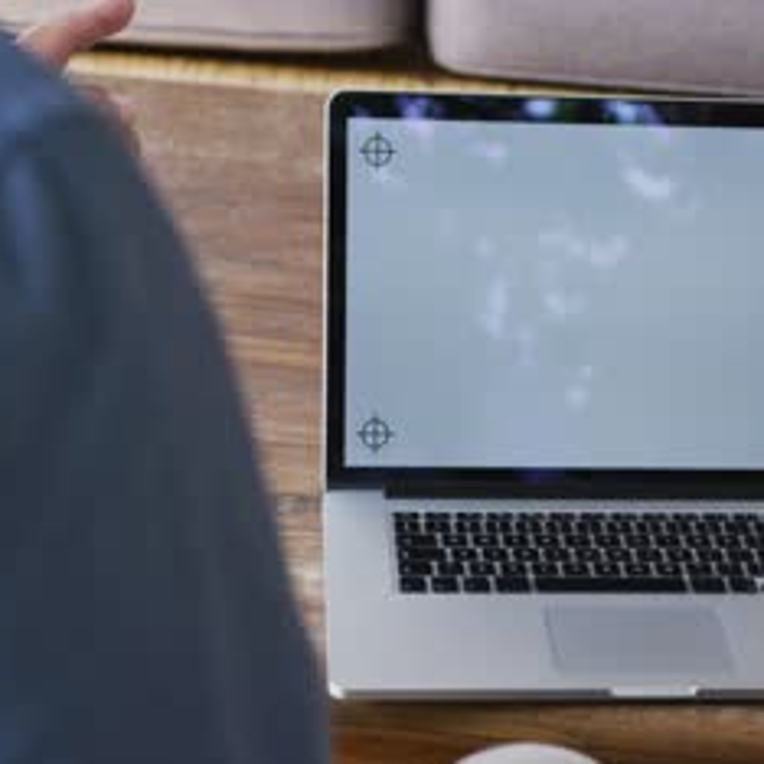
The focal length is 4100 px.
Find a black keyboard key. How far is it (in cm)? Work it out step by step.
Position in the image: (612, 586)
Endpoints: (533, 582), (684, 586)
Span in pixels = sqrt((684 - 533)^2 + (586 - 582)^2) = 151 px
Real span ≈ 9.3 cm
Distance from the camera = focal length * real span / span in pixels = 4100 * 9.3 / 151 = 252.5 cm
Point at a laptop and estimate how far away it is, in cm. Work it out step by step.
Position in the image: (599, 399)
Endpoints: (586, 99), (618, 693)
Span in pixels = sqrt((618 - 586)^2 + (693 - 99)^2) = 595 px
Real span ≈ 38.6 cm
Distance from the camera = focal length * real span / span in pixels = 4100 * 38.6 / 595 = 266.0 cm
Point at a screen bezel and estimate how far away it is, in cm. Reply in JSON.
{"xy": [605, 112], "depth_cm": 267.7}
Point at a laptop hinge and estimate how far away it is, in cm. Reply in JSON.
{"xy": [592, 491], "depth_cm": 264.9}
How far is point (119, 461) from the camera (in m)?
1.542
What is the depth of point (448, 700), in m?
2.426
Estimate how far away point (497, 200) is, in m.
2.670
